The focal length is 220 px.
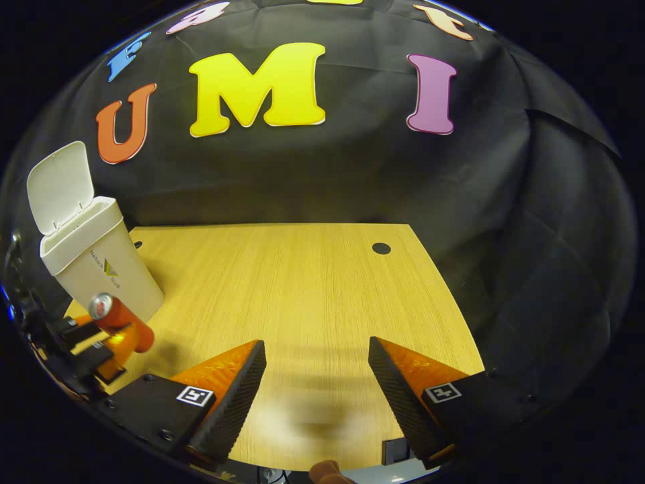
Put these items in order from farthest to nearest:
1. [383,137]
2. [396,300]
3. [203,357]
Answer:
1. [383,137]
2. [396,300]
3. [203,357]

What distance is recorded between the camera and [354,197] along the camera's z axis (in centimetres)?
61.7

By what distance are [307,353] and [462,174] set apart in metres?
0.682

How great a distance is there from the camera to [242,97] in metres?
0.401

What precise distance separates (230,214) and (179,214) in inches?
7.68

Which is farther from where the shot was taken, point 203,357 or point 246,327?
point 246,327

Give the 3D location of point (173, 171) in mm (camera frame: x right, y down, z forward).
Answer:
(-449, -250, 509)

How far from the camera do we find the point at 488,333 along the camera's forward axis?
59.5 cm

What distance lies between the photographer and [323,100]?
0.425m

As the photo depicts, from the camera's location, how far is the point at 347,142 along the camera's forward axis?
0.500m

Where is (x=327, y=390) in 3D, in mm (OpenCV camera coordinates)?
(10, 268, 269)

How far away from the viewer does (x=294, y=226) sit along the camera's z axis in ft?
2.251

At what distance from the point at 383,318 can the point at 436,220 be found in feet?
1.464

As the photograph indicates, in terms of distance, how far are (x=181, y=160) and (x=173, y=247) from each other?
312mm

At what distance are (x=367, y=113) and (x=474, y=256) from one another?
684mm

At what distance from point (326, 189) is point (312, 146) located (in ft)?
0.481

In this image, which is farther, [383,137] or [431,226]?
[431,226]

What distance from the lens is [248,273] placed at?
19.65 inches

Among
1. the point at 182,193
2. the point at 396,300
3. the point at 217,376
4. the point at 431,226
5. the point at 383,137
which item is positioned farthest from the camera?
the point at 431,226

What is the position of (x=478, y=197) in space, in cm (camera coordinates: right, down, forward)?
(52.2, -17.2, 57.3)

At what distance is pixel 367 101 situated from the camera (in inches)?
16.72

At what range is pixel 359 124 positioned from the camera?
1.528 feet

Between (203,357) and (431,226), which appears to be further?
(431,226)
